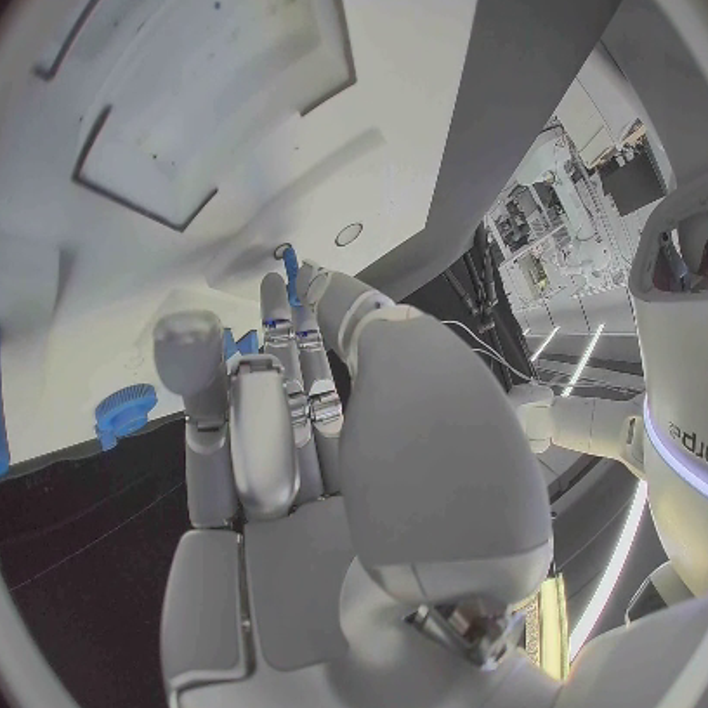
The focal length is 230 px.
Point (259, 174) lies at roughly 77 mm from the camera.
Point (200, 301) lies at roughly 123 mm from the camera.
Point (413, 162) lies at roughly 128 mm from the camera.
